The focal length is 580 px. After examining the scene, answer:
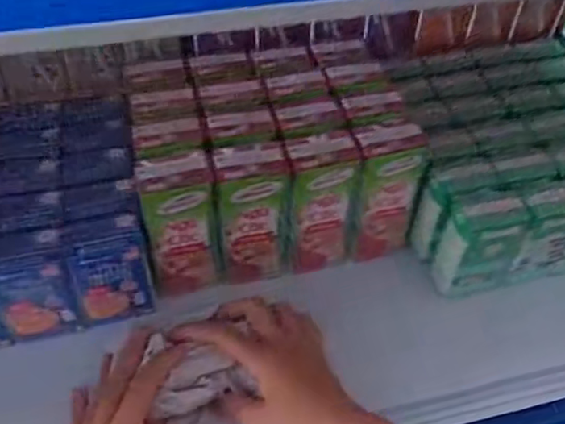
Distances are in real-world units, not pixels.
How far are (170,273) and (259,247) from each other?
0.235 feet

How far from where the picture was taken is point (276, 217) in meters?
0.426

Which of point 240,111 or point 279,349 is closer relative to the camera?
point 279,349

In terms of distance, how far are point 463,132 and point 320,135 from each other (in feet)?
0.453

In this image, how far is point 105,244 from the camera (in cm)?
40.6

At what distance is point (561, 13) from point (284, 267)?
377 millimetres

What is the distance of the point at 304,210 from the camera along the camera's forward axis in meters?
0.437

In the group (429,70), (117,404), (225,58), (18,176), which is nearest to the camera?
(117,404)

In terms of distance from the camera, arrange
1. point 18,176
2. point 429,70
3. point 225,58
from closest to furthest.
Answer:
point 18,176 < point 225,58 < point 429,70

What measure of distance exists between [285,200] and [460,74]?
0.800ft

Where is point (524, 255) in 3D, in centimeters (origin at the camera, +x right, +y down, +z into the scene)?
(18.8, 3.4, 45.2)

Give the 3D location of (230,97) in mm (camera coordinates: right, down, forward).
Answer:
(-42, -92, 464)

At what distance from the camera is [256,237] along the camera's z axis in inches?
17.31

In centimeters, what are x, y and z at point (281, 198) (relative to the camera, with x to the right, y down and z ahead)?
(-0.1, -1.0, 41.6)

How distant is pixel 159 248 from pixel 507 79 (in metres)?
0.352

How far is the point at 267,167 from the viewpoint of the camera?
403 mm

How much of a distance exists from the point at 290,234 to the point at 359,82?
13.9cm

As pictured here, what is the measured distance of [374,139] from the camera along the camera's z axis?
0.426 metres

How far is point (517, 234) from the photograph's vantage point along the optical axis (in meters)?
0.426

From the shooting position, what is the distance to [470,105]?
20.45 inches

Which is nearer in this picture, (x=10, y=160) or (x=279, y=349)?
(x=279, y=349)

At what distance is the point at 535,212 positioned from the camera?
0.419 m
